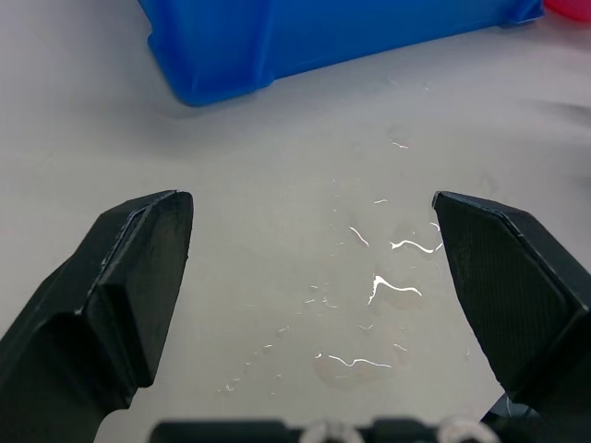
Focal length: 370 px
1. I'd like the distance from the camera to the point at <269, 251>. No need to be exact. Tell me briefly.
About 157 mm from the camera.
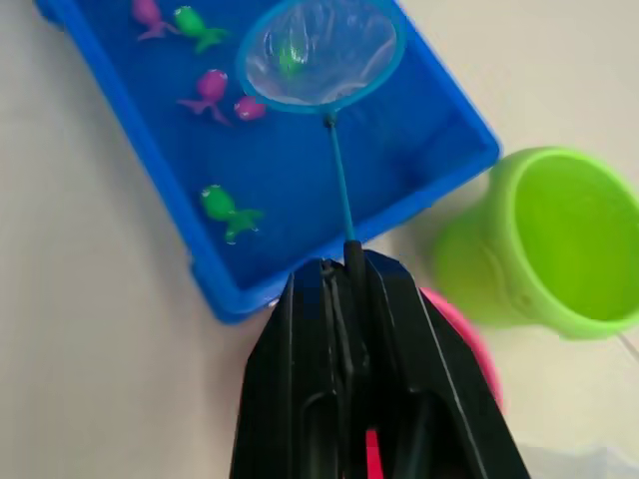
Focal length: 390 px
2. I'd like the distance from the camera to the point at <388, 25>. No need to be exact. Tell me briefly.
About 173 mm from the camera.
